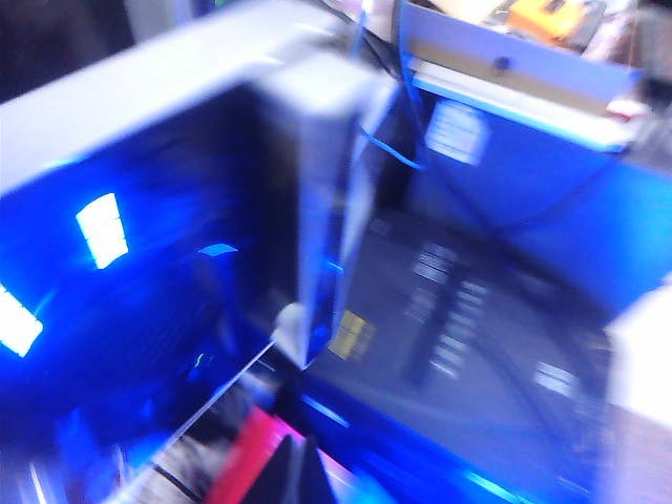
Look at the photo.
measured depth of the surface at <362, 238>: 30.9 inches
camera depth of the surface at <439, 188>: 30.8 inches
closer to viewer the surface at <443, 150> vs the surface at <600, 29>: the surface at <600, 29>
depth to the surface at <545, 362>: 26.9 inches
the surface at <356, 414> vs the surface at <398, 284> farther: the surface at <398, 284>
